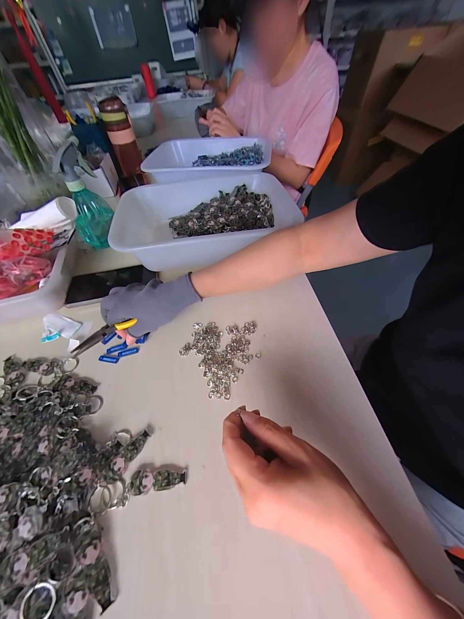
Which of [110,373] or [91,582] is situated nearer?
[91,582]

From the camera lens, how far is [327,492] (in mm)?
151

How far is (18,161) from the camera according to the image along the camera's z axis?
458 millimetres

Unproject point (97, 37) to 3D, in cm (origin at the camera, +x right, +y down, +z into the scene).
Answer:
(-86.4, -174.3, 141.5)

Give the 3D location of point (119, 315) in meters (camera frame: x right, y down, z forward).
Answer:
(-0.156, 0.009, 0.306)

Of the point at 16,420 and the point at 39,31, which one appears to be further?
the point at 39,31

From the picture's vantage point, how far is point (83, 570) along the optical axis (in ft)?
0.642

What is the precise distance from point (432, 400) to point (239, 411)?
18.7cm

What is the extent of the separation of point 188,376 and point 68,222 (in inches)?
15.41

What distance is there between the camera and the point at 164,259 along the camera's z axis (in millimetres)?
383

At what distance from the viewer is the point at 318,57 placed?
65.5cm

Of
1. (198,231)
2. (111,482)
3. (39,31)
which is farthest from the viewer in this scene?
(39,31)

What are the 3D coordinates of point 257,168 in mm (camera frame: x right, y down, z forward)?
(62, -335, 528)

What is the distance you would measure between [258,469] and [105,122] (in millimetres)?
914

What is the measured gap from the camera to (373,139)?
77.80 inches

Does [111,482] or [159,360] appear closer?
[111,482]

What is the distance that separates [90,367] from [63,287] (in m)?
0.176

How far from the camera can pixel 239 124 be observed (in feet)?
3.220

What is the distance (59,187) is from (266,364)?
0.610m

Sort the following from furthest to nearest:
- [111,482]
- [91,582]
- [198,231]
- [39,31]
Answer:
1. [39,31]
2. [198,231]
3. [111,482]
4. [91,582]

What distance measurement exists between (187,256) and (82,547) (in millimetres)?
359

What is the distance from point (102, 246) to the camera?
0.506 metres

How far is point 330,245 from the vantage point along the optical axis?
0.296 metres
